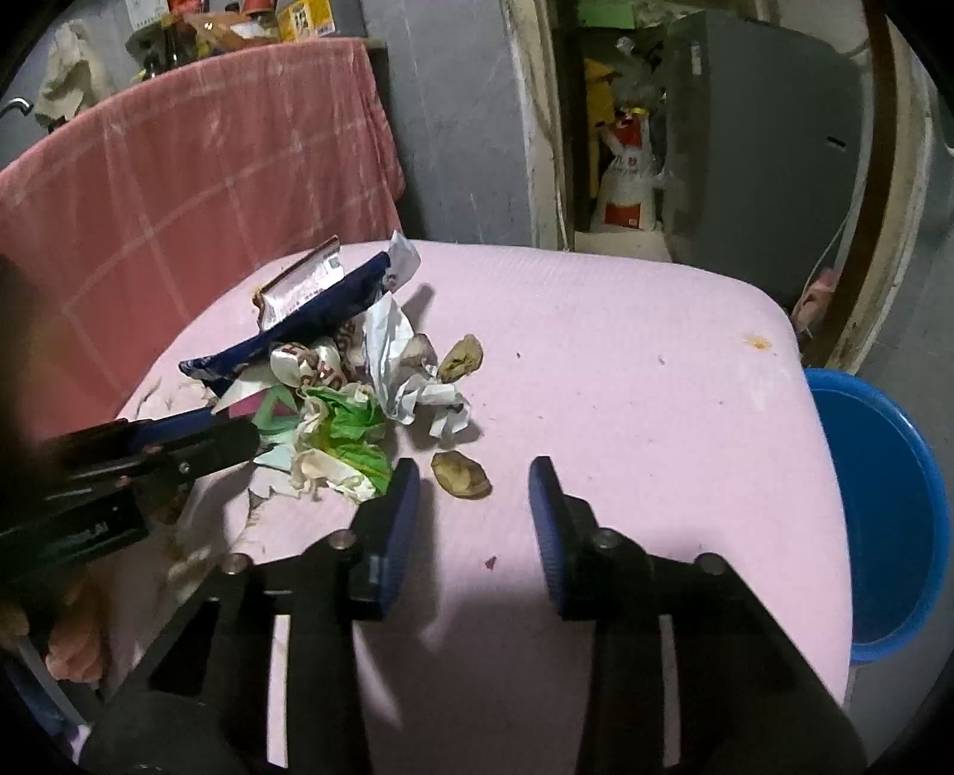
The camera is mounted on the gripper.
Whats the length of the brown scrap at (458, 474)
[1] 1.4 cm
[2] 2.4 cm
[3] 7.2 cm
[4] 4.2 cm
[2] 2.4 cm

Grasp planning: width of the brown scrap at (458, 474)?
1.4 cm.

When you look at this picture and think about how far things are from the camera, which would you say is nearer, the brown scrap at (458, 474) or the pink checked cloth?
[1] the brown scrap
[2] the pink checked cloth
[1] the brown scrap

